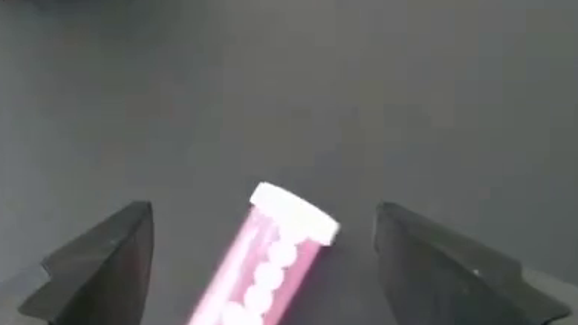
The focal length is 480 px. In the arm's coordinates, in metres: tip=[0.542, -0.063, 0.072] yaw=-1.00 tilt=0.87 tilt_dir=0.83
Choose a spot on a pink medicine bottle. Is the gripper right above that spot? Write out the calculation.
Pink medicine bottle: pixel (253, 297)
Spot straight below the gripper: (291, 256)
Gap right in the picture ≈ -0.013 m
Gap up in the picture ≈ -0.011 m
Picture right, in the arm's axes = (cos(yaw), sin(yaw)) = (cos(-1.00), sin(-1.00)) = (0.540, -0.841)
Picture up, in the arm's axes = (-sin(yaw), cos(yaw)) = (0.841, 0.540)
Move = gap right × picture right + gap up × picture up = -0.013 × (0.540, -0.841) + (-0.011) × (0.841, 0.540) = (-0.016, 0.005) m
Target = tip + move = (0.542, -0.063) + (-0.016, 0.005) = (0.526, -0.058) m
Distance to move = √((-0.016)² + 0.005²) = 0.017 m
Lined up (within 0.02 m)? 0.017 < 0.02, so yes
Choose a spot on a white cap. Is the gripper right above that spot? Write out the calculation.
White cap: pixel (294, 215)
Spot straight below the gripper: (291, 256)
Gap right in the picture ≈ 0.002 m
Gap up in the picture ≈ 0.011 m
Picture right, in the arm's axes = (cos(yaw), sin(yaw)) = (cos(-1.00), sin(-1.00)) = (0.540, -0.841)
Picture up, in the arm's axes = (-sin(yaw), cos(yaw)) = (0.841, 0.540)
Move = gap right × picture right + gap up × picture up = 0.002 × (0.540, -0.841) + 0.011 × (0.841, 0.540) = (0.010, 0.004) m
Target = tip + move = (0.542, -0.063) + (0.010, 0.004) = (0.552, -0.059) m
Distance to move = √(0.010² + 0.004²) = 0.011 m
Lined up (within 0.02 m)? 0.011 < 0.02, so yes
